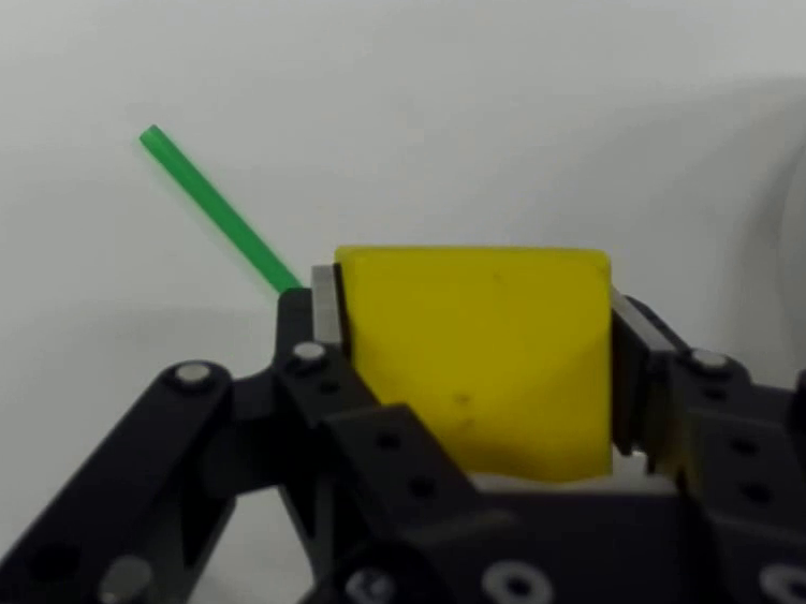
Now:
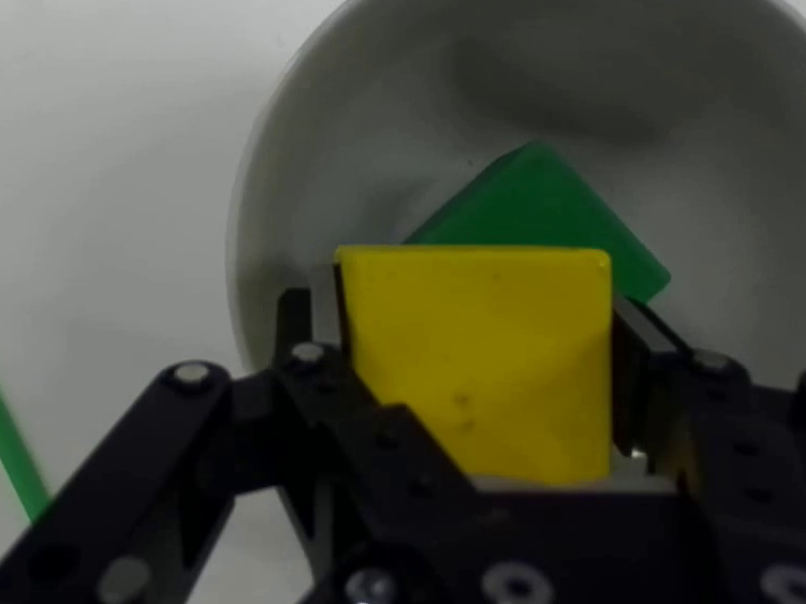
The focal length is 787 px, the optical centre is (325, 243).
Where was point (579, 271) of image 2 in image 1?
moved
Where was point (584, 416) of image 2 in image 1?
moved
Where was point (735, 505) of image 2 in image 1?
on the gripper
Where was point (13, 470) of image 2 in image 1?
hidden
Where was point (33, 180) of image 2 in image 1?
hidden
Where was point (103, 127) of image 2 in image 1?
[507, 208]
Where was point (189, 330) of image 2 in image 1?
hidden
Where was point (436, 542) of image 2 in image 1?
on the gripper
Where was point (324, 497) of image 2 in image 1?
on the gripper
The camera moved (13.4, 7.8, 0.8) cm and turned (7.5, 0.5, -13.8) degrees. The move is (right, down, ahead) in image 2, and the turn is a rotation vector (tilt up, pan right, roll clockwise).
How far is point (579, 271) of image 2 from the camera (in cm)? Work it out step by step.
Match in image 1: it moved, so can't triangulate
Depth ≈ 15.4 cm
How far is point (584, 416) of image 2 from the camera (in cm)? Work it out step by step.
Match in image 1: it moved, so can't triangulate
Depth ≈ 15.1 cm
